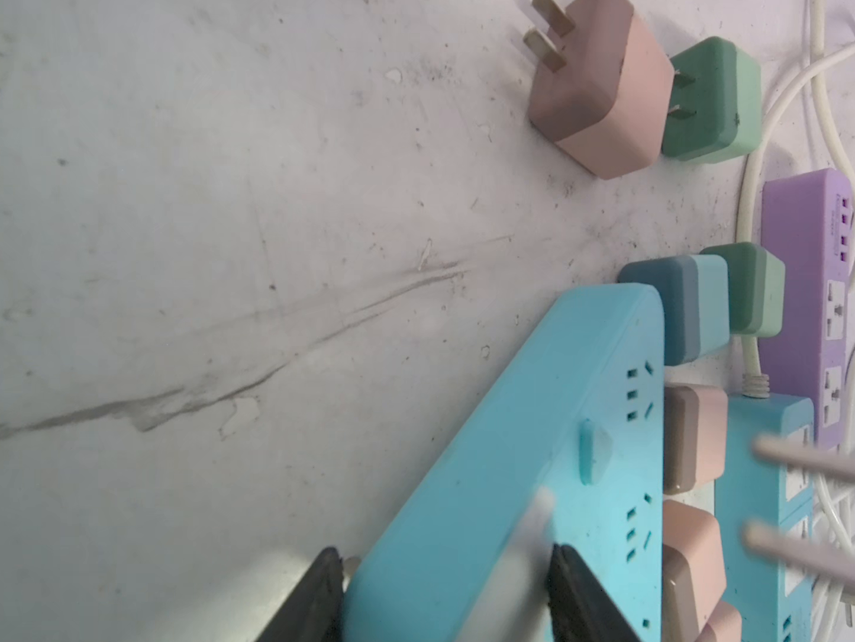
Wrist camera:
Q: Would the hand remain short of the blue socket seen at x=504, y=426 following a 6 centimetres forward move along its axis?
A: no
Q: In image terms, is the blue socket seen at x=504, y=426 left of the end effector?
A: no
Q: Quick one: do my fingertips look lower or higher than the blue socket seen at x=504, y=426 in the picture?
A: lower
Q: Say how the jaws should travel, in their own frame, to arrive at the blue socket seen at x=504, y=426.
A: right by 1.5 centimetres; up by 2.0 centimetres; forward by 2.6 centimetres
